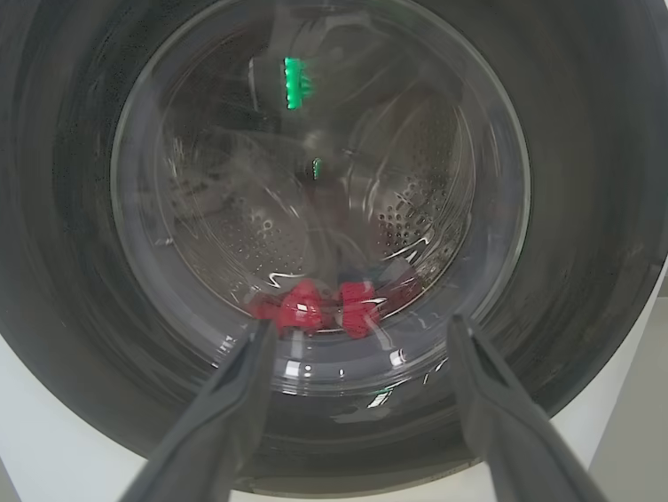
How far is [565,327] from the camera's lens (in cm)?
33.6

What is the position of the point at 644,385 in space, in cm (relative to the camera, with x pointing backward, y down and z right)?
(-92.0, 30.5, 71.1)

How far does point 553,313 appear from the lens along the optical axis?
0.339 meters

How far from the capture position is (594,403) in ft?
1.202

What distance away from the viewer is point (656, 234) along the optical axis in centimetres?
28.4

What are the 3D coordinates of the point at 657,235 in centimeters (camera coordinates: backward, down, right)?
(-28.3, -1.1, 22.2)

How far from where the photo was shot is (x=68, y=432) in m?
0.377

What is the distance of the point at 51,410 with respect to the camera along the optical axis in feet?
1.204

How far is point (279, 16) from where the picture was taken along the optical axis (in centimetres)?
30.3

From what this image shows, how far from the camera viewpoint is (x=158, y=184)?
0.342 metres

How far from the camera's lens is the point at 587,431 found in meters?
0.376

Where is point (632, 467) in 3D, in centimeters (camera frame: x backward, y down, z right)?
(-69.8, 38.3, 52.8)
